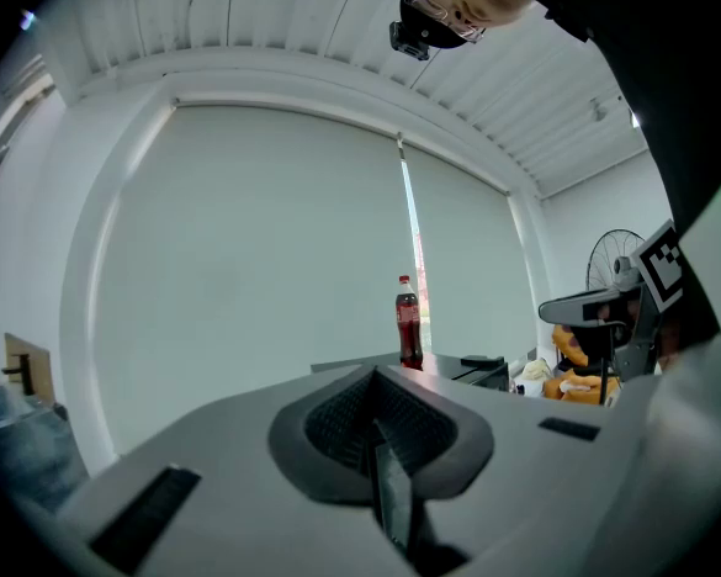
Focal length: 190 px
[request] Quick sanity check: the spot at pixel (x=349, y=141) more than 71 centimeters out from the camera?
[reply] Yes
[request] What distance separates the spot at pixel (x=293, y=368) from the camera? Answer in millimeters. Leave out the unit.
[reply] 730
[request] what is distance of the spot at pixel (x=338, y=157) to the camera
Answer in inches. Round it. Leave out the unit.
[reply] 38
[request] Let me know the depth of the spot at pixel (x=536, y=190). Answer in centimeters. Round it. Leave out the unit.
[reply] 191
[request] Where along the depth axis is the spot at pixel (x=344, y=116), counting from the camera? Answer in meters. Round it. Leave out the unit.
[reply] 0.99
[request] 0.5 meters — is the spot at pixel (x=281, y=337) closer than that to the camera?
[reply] No
